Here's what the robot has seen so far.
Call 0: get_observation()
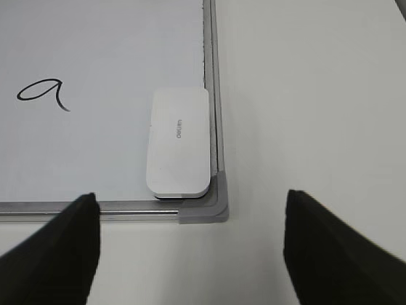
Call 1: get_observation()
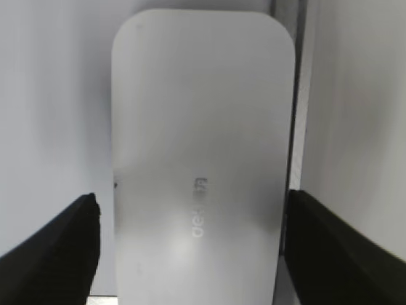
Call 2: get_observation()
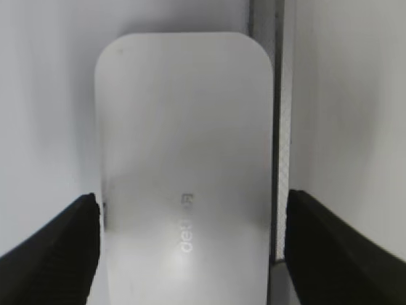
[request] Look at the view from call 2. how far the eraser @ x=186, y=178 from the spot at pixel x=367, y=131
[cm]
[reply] 8.8 cm
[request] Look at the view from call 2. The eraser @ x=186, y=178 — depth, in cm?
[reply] 13.3 cm
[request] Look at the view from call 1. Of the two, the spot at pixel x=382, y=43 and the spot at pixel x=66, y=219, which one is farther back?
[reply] the spot at pixel x=382, y=43
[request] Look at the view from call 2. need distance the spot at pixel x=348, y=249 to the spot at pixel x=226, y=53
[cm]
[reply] 7.7 cm
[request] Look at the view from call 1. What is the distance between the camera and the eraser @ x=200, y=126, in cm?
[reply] 12.8 cm
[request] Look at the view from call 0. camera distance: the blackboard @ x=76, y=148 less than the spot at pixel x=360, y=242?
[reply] no
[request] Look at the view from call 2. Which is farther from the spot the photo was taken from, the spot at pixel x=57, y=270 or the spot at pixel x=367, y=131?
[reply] the spot at pixel x=367, y=131
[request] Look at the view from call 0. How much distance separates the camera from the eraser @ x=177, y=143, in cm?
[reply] 34.6 cm
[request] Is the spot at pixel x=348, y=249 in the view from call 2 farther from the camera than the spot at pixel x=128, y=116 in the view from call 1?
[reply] no
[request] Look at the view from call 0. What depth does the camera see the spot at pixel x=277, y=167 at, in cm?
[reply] 36.5 cm
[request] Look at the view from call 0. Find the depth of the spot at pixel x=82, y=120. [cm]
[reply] 40.3 cm
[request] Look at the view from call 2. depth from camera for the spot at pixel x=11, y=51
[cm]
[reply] 14.6 cm
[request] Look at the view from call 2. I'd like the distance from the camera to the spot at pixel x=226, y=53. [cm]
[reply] 12.8 cm
